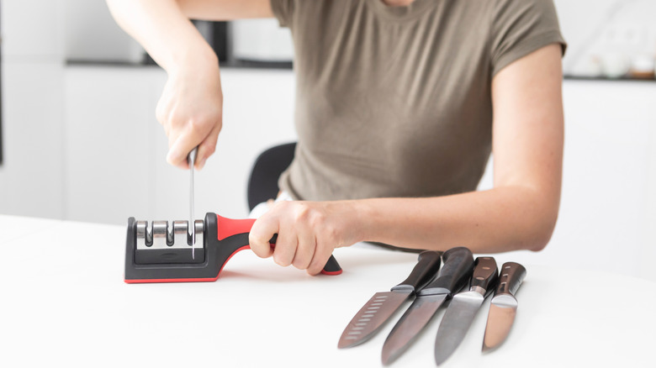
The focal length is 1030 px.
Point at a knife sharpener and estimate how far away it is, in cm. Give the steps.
Location: (177, 243)
Endpoints: (126, 251), (331, 256)
Size in pixels = √((331 - 126)² + (256 - 251)²) = 205 px
Physical size ≈ 19.8 cm
Depth = focal length · physical size / size in pixels = 1030 · 19.8 / 205 = 99.5 cm
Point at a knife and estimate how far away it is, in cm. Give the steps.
Location: (429, 302)
Endpoints: (383, 363), (469, 250)
Size in pixels = √((469 - 383)² + (363 - 250)²) = 142 px
Physical size ≈ 12.7 cm
Depth = focal length · physical size / size in pixels = 1030 · 12.7 / 142 = 92.1 cm
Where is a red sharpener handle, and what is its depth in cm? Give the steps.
Location: (246, 228)
Endpoints: (216, 223), (341, 270)
Size in pixels = √((341 - 216)² + (270 - 223)²) = 134 px
Physical size ≈ 13.1 cm
Depth = focal length · physical size / size in pixels = 1030 · 13.1 / 134 = 100.7 cm
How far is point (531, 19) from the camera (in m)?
1.23
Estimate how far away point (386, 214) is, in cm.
107.1
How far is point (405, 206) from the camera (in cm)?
109.0
